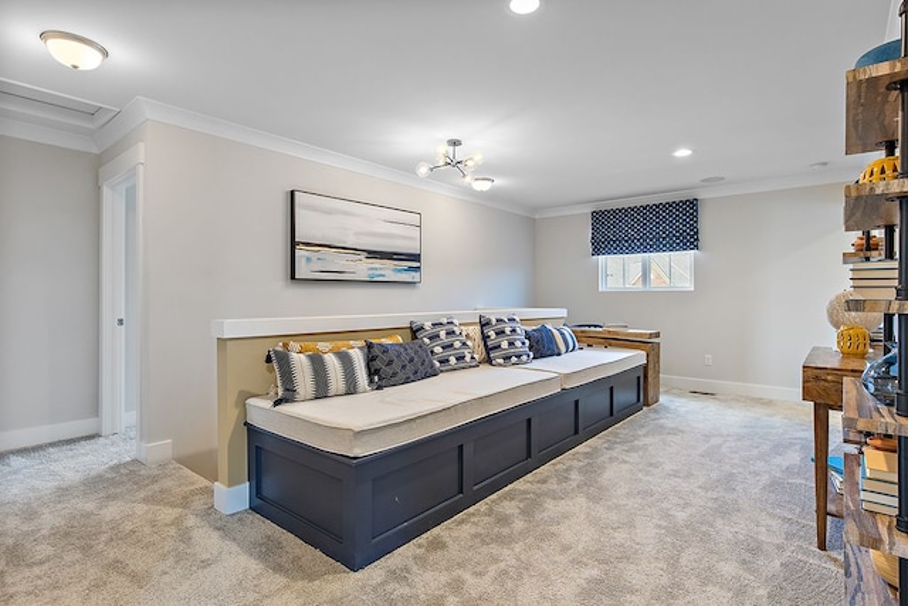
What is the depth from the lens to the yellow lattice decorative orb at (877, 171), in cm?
134.3
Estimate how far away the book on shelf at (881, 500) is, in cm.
104.3
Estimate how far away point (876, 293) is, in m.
1.389
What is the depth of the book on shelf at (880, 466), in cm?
107.7
